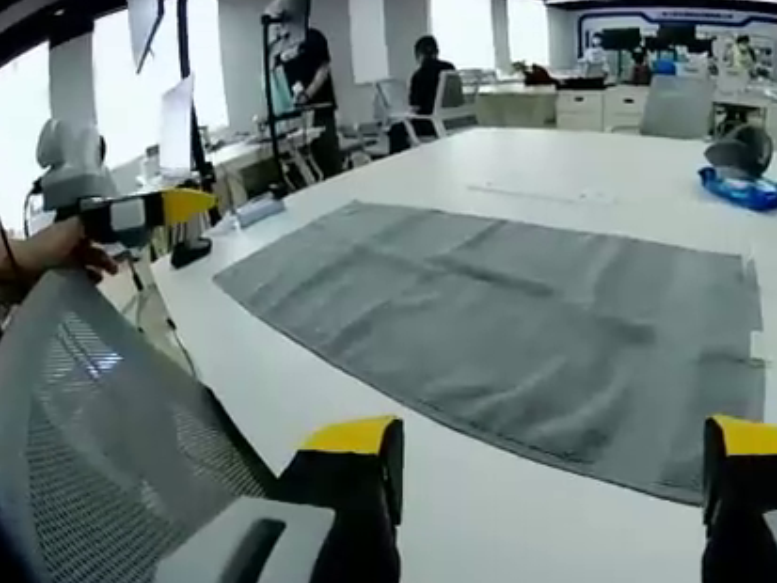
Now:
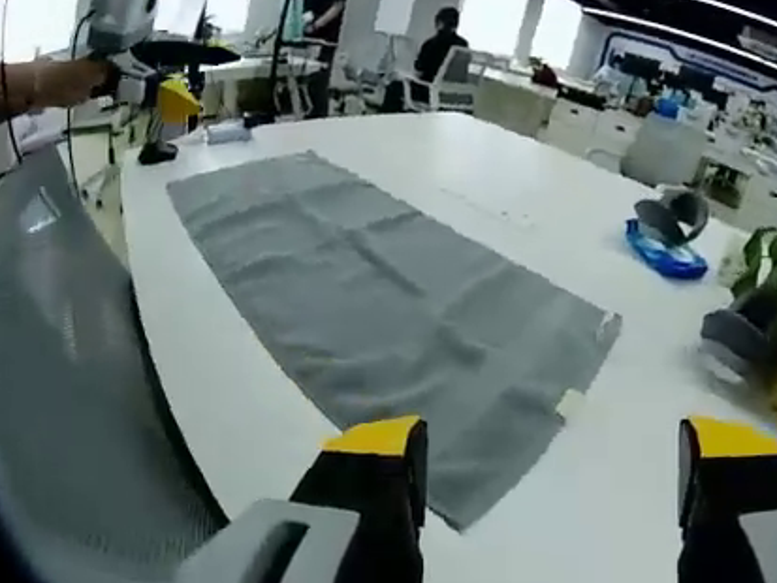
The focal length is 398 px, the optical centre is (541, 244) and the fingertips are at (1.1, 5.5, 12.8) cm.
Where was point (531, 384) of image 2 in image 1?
[713, 341]
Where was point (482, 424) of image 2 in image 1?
[694, 396]
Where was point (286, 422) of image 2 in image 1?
[495, 479]
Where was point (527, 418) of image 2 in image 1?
[730, 373]
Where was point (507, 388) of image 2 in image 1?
[696, 352]
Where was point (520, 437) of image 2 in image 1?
[736, 393]
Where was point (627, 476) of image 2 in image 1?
out of view
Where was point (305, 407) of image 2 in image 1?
[502, 456]
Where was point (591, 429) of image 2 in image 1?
out of view
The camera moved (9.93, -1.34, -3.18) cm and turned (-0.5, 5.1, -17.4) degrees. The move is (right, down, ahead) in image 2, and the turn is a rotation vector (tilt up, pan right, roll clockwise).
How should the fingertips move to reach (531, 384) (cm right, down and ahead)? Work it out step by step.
In image 1: (713, 341)
Lens distortion: too large to triangulate
Estimated depth ≈ 36.2 cm
Right of the camera ≈ -1.0 cm
Down from the camera ≈ 13.3 cm
From the fingertips = (right, down, depth) − fingertips = (-1.0, 13.3, 36.2) − (1.1, 5.5, 12.8) = (-2.1, 7.8, 23.4) cm
Between the fingers? no
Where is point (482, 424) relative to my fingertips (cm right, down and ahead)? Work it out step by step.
In image 1: (694, 396)
Lens distortion: too large to triangulate
Estimated depth ≈ 30.5 cm
Right of the camera ≈ -4.9 cm
Down from the camera ≈ 15.0 cm
From the fingertips = (right, down, depth) − fingertips = (-4.9, 15.0, 30.5) − (1.1, 5.5, 12.8) = (-6.0, 9.5, 17.7) cm
Between the fingers? no
